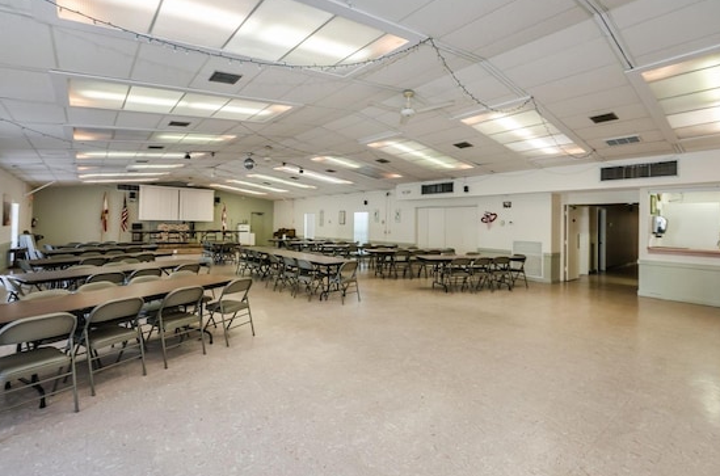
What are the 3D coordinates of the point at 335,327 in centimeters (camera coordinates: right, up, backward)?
(-35, -124, -508)

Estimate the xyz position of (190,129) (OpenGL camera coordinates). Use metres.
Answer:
(-3.25, 2.09, -6.94)

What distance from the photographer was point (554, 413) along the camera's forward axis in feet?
9.22

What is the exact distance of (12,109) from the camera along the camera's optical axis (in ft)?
15.7

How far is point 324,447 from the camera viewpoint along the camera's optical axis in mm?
2339

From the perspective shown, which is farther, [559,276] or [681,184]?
[559,276]

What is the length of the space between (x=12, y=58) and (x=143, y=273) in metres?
2.94

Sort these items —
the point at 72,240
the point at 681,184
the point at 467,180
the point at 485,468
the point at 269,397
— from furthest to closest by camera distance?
the point at 72,240 → the point at 467,180 → the point at 681,184 → the point at 269,397 → the point at 485,468

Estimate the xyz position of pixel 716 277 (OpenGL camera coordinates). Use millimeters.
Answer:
(6651, -734, -6864)

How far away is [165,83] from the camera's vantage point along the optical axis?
4.46 meters

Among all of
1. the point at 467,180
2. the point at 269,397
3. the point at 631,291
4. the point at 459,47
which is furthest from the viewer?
the point at 467,180

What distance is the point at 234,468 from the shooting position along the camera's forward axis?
2.13m

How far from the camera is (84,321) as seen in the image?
338cm

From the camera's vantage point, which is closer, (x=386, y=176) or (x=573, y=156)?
(x=573, y=156)

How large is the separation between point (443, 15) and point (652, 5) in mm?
1826

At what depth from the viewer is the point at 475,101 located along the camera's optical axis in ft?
18.4

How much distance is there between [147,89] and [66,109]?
4.51ft

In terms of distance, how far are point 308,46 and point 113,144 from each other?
6141 mm

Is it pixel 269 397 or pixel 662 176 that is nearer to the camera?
pixel 269 397

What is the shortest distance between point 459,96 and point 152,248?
10443mm

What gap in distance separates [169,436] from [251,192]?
17.8 m

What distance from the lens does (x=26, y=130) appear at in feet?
19.2

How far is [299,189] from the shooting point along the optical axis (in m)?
16.8
